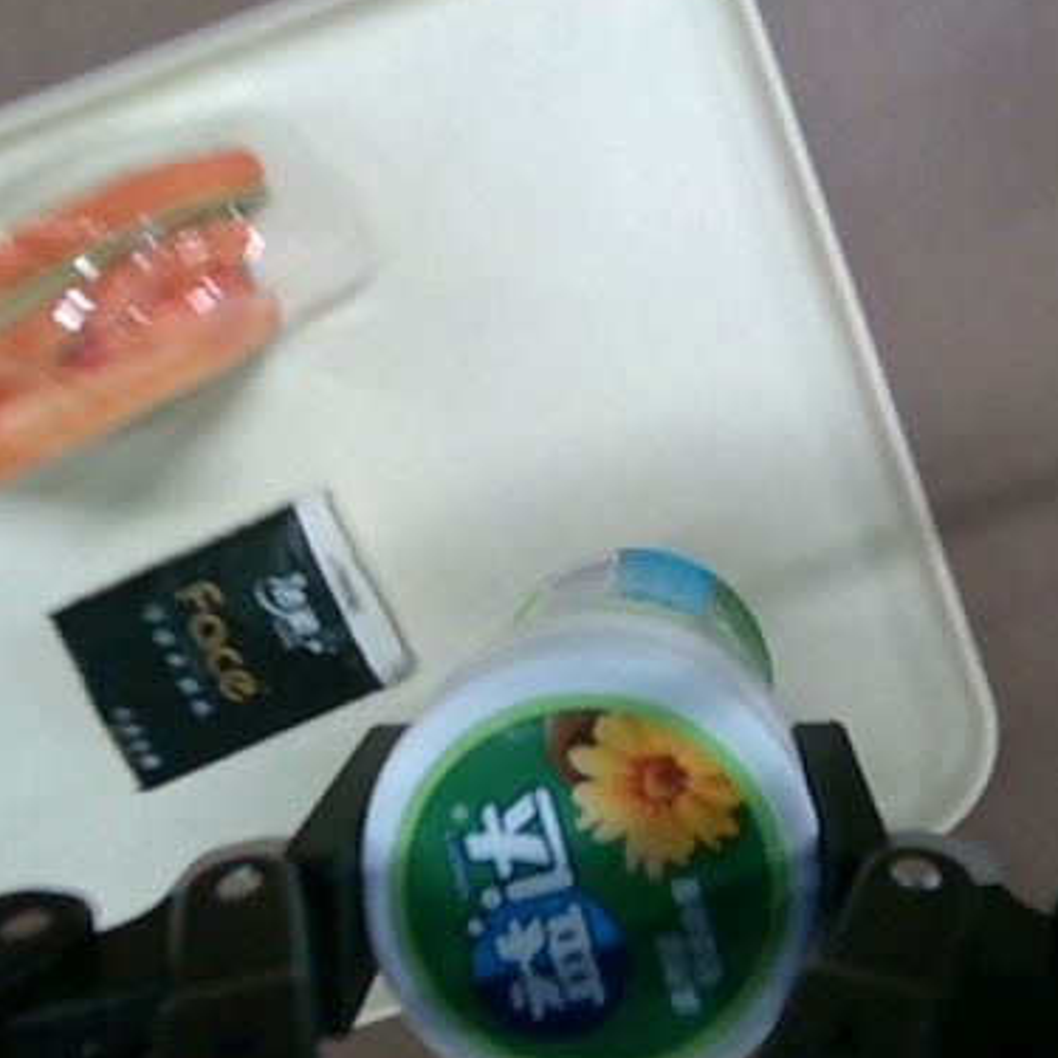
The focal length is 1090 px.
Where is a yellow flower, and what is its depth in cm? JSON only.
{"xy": [655, 797], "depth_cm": 12.4}
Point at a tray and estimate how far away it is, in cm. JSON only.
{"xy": [605, 345], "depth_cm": 29.3}
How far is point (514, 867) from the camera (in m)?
0.123
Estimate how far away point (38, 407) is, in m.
0.219
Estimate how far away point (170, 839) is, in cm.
30.9
